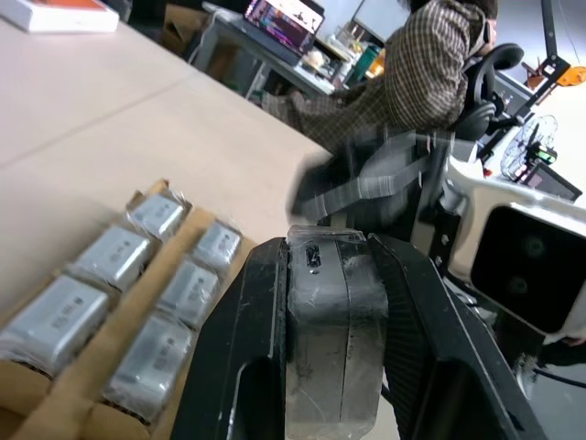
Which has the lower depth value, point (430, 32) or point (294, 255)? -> point (294, 255)
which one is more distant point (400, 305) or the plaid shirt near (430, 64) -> plaid shirt near (430, 64)
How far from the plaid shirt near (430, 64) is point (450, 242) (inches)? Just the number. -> 31.8
